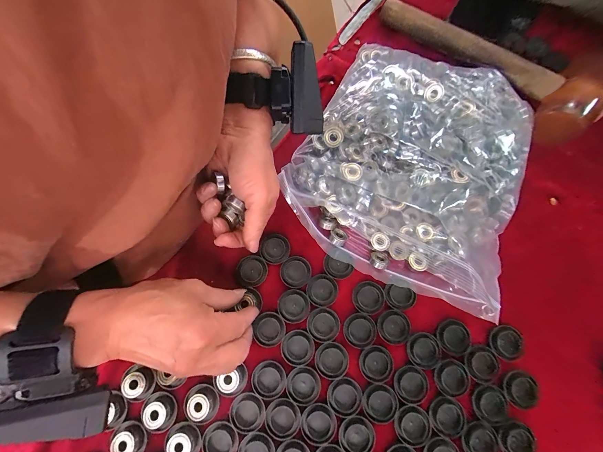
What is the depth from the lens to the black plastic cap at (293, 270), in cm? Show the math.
Edges: (295, 255), (295, 288)
Physical size parallel to the image plane ≈ 3.6 cm
Size in the image = 288 − 255 = 33 px
Focal length ≈ 260 px
Distance = focal length × physical size ÷ size in the image = 260 × 3.6 ÷ 33 = 28.4 cm
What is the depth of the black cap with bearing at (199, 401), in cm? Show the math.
Edges: (201, 383), (201, 424)
Physical size parallel to the image plane ≈ 3.9 cm
Size in the image = 424 − 383 = 41 px
Distance = focal length × physical size ÷ size in the image = 260 × 3.9 ÷ 41 = 24.7 cm
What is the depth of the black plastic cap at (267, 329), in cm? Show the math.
Edges: (269, 311), (269, 347)
Physical size parallel to the image plane ≈ 3.6 cm
Size in the image = 347 − 311 = 36 px
Distance = focal length × physical size ÷ size in the image = 260 × 3.6 ÷ 36 = 26.0 cm
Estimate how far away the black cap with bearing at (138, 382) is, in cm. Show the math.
Edges: (136, 364), (136, 401)
Physical size parallel to the image plane ≈ 3.5 cm
Size in the image = 401 − 364 = 37 px
Distance = focal length × physical size ÷ size in the image = 260 × 3.5 ÷ 37 = 24.6 cm
